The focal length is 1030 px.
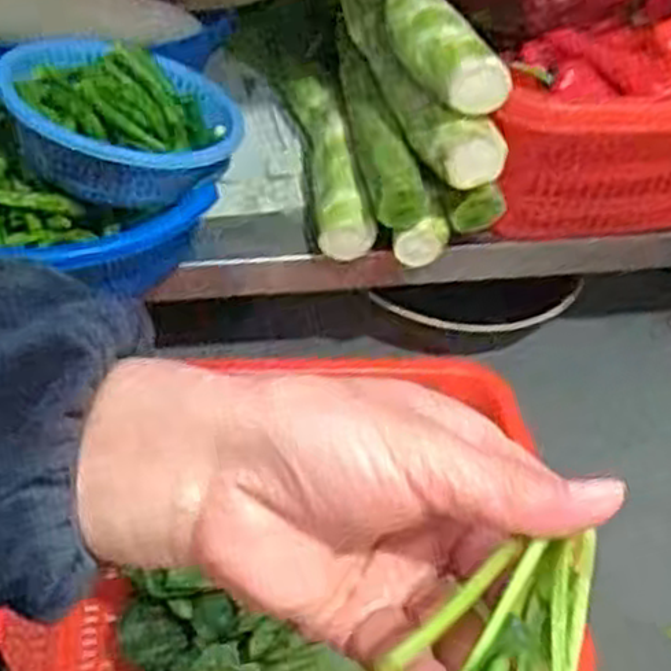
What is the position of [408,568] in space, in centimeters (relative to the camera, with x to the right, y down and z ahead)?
(2.1, 6.7, 29.6)

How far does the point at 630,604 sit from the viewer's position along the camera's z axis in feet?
2.97

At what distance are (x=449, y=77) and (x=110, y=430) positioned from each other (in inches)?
23.97

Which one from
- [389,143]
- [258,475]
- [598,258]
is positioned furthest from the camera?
[598,258]

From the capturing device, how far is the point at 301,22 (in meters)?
1.09

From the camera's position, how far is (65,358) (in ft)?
0.88

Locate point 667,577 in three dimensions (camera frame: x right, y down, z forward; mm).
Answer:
(300, 218, 932)

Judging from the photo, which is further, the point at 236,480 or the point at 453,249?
the point at 453,249

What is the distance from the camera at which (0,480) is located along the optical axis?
268mm

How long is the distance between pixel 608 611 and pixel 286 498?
70.2cm

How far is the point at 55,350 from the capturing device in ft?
0.88

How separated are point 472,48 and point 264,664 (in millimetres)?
499

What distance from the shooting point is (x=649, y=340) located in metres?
1.15

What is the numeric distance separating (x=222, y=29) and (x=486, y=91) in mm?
400

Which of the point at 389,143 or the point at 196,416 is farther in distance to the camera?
the point at 389,143

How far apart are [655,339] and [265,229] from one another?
1.562 ft

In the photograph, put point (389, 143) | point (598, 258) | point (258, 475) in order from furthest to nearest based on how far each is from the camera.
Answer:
point (598, 258) > point (389, 143) > point (258, 475)

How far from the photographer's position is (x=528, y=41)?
1005 mm

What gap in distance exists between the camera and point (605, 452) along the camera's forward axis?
3.368ft

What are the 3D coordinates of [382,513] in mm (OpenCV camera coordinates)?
(12, 46, 264)

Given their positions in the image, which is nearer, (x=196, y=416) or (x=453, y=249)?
(x=196, y=416)

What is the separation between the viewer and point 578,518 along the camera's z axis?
0.26 metres

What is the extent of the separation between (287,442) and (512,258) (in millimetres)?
770
